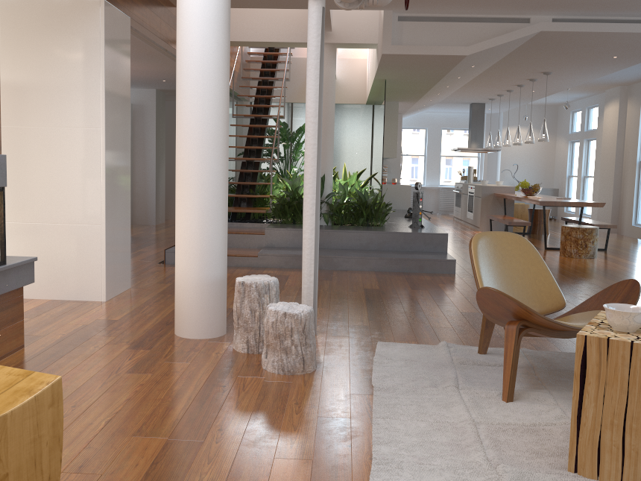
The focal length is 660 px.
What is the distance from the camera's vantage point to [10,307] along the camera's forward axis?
11.9 ft

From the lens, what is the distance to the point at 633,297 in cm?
335

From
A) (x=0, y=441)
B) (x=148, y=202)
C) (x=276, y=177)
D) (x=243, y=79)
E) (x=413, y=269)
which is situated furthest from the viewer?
(x=148, y=202)

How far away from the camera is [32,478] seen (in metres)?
1.89

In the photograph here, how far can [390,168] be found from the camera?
46.7ft

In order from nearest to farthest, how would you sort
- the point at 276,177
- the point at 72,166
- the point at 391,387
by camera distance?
the point at 391,387 → the point at 72,166 → the point at 276,177

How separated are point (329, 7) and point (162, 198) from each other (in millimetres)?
6230

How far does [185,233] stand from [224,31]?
124cm

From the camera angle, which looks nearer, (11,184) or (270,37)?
(11,184)

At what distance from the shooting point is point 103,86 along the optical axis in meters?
4.92

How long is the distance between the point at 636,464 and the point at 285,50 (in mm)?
11027

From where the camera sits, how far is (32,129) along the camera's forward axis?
16.3 ft

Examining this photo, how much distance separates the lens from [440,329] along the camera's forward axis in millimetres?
4524

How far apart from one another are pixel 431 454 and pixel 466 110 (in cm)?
1419

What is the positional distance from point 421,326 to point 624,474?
2348 millimetres

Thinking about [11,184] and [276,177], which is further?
[276,177]

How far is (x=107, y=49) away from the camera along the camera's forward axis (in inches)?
195

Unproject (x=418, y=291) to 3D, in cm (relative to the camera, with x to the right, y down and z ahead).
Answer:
(88, 45, 592)

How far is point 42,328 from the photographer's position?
423 cm

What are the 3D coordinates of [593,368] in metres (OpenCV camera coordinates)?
(0.95, 0.44, 2.31)

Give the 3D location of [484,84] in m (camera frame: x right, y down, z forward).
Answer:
(2.74, -2.59, 11.01)

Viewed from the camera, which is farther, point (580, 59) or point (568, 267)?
point (580, 59)

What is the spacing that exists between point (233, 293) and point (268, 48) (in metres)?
6.99
